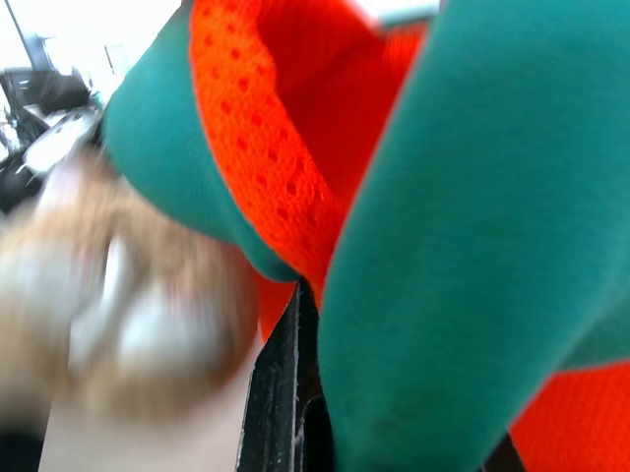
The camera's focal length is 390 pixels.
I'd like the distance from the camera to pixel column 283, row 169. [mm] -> That's 62mm.
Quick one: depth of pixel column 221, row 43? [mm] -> It's roughly 64mm from the lens.
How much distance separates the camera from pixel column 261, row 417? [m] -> 0.063m.
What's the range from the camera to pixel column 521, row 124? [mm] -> Its depth is about 44mm.
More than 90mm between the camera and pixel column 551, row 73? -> No
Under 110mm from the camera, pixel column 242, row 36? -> Yes
